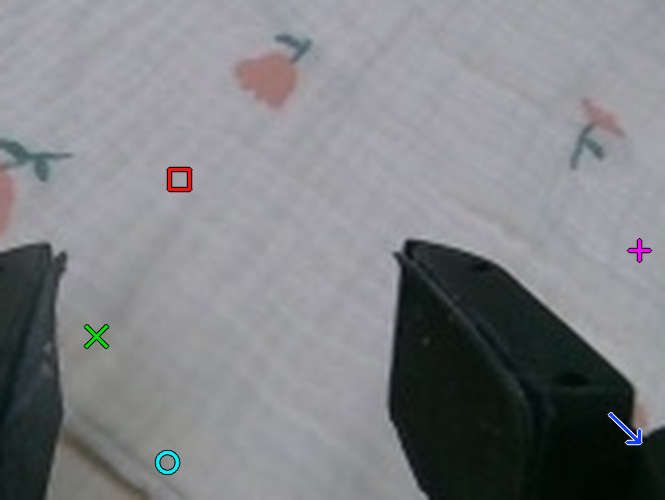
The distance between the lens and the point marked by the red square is eighteen centimetres.
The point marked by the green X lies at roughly fifteen centimetres from the camera.
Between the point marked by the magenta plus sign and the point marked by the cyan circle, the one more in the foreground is the point marked by the cyan circle.
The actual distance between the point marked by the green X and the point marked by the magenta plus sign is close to fourteen centimetres.
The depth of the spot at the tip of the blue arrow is eight centimetres.
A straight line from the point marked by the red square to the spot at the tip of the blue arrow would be twelve centimetres long.
